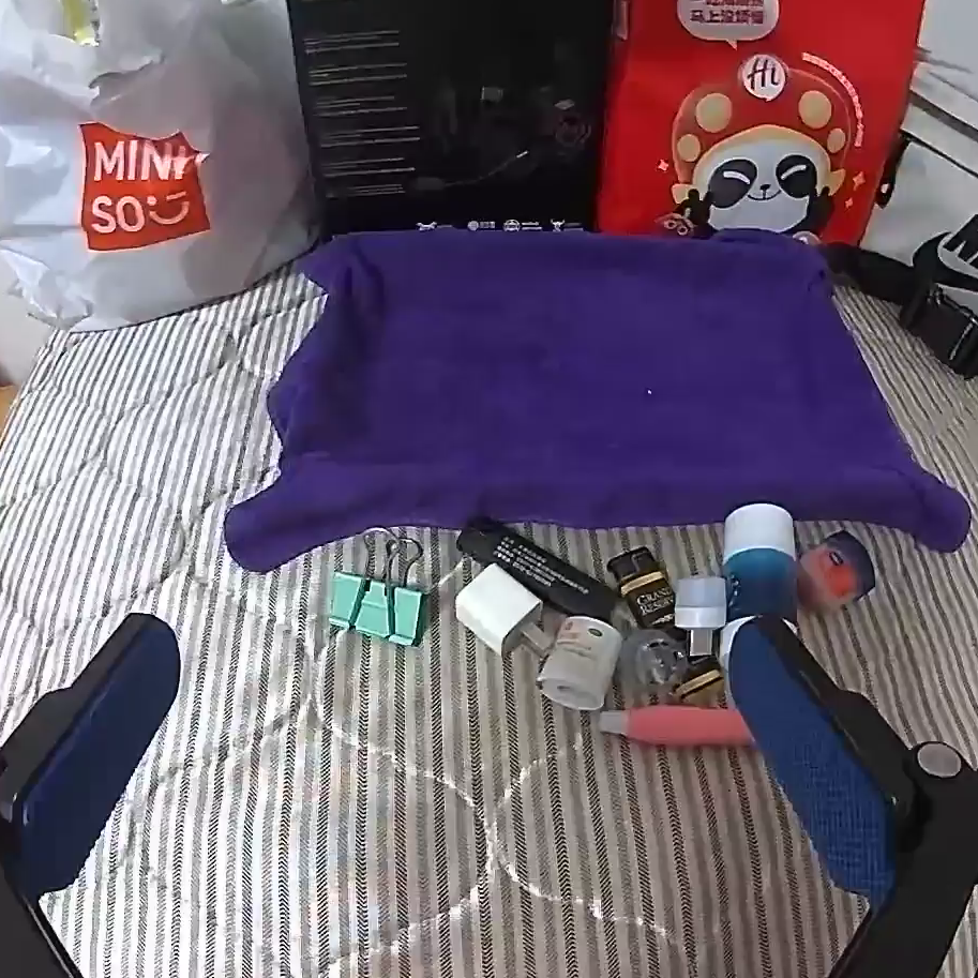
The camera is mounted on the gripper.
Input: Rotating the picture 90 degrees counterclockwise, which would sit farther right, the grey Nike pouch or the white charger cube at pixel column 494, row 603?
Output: the white charger cube
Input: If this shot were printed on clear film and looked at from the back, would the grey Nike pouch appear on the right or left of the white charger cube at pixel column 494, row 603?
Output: left
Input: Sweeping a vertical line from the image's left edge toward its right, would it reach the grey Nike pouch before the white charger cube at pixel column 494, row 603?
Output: no
